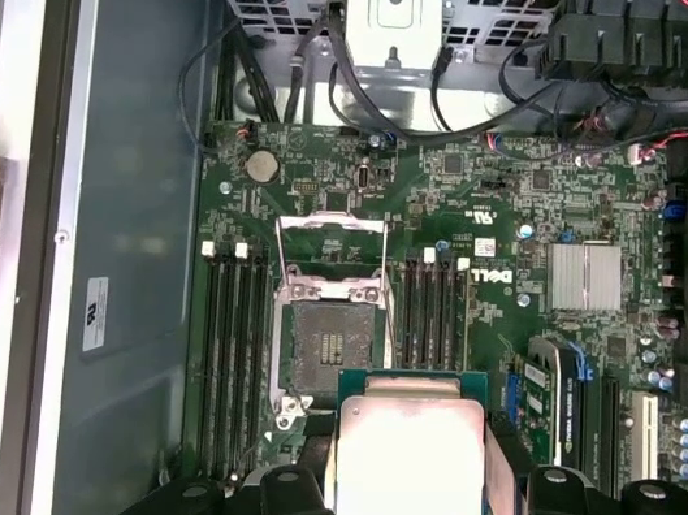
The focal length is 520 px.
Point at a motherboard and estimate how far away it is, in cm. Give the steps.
Pixel: (355, 250)
Endpoints: (193, 299), (667, 318)
Size in pixels = √((667 - 193)² + (318 - 299)²) = 474 px
True size ≈ 30.2 cm
Depth = focal length × true size / size in pixels = 520 × 30.2 / 474 = 33.1 cm
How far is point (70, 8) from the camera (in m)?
0.185
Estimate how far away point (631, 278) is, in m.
0.333
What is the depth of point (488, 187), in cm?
33.4
